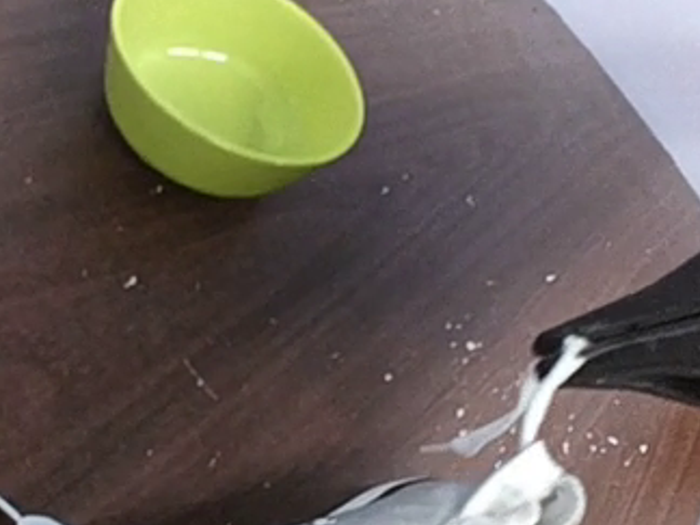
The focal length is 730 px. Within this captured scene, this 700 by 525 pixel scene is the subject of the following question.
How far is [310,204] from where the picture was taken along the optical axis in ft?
1.106

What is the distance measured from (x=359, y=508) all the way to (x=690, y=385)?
0.106 meters

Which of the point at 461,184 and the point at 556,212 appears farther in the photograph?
the point at 556,212

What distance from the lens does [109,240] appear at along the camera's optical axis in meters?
0.261

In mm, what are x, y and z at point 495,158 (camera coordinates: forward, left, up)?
(465, -95, 67)

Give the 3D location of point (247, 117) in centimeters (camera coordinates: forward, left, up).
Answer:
(32.4, 4.6, 6.6)

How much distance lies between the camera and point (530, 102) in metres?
0.547

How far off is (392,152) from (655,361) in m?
0.249

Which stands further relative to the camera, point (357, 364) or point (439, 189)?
point (439, 189)

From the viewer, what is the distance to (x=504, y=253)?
16.21 inches

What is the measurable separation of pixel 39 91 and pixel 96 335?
112 mm

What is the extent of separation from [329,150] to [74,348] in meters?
0.127

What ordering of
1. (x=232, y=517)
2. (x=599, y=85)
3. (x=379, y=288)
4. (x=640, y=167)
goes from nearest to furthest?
1. (x=232, y=517)
2. (x=379, y=288)
3. (x=640, y=167)
4. (x=599, y=85)

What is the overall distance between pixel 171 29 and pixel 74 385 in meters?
0.167

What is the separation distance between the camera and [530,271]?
422 millimetres

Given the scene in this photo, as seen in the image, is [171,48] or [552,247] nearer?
[171,48]

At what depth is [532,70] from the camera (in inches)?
23.11

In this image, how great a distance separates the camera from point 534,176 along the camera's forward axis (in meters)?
0.485

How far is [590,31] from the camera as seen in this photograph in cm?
75.7

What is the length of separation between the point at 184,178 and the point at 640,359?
0.584ft

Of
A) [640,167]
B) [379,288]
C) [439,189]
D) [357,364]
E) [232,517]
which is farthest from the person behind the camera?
[640,167]

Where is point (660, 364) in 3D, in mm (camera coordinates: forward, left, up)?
(170, -78, -24)

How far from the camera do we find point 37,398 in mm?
214
